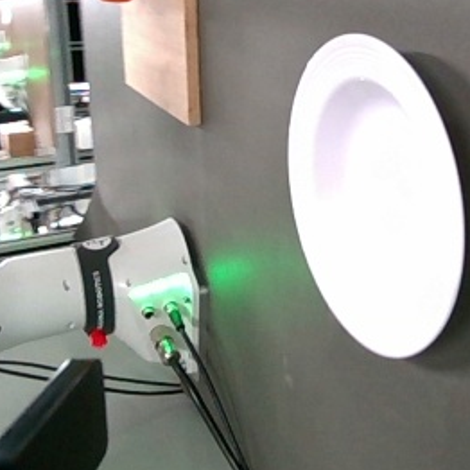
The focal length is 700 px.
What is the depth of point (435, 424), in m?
0.489
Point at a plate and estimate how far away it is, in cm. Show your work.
Pixel: (374, 174)
Edges: (349, 34), (402, 356)
Size in the image = √((402 − 349)² + (356 − 34)²) = 326 px
True size ≈ 21.4 cm
Depth = focal length × true size / size in the image = 700 × 21.4 / 326 = 46.0 cm
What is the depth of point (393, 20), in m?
0.477
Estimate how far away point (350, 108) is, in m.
0.509
